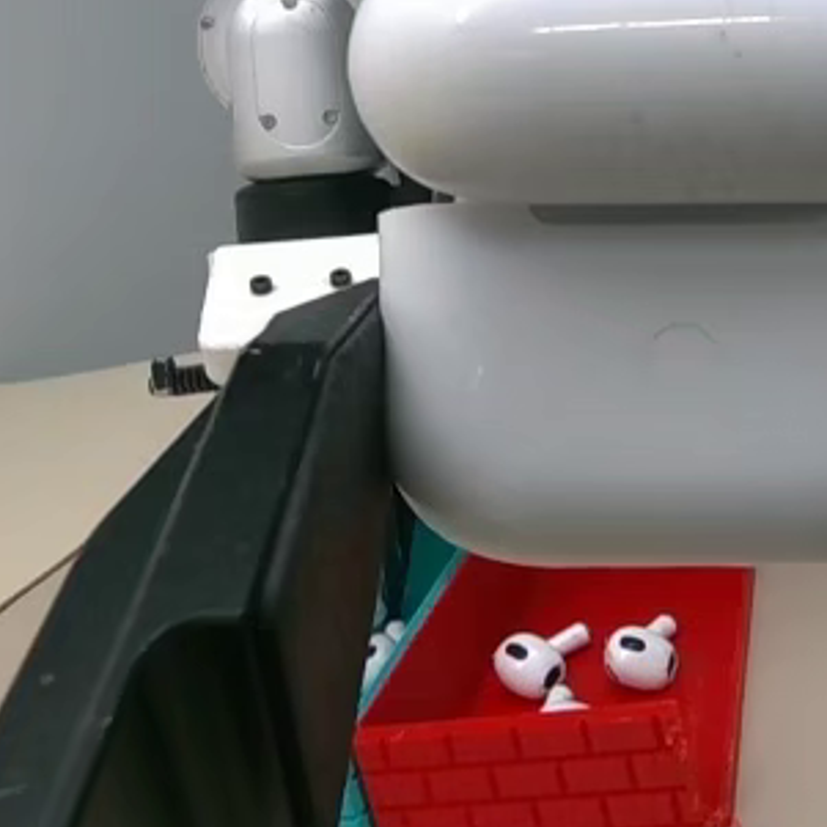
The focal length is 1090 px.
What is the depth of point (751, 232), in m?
0.09
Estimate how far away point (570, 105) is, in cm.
7.8
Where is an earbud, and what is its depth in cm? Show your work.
Pixel: (636, 655)
Edge pixels: (605, 652), (674, 652)
Size in the image = 674 − 605 = 69 px
Physical size ≈ 1.8 cm
Distance = focal length × physical size ÷ size in the image = 1090 × 1.8 ÷ 69 = 28.4 cm
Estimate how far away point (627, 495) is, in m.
0.09
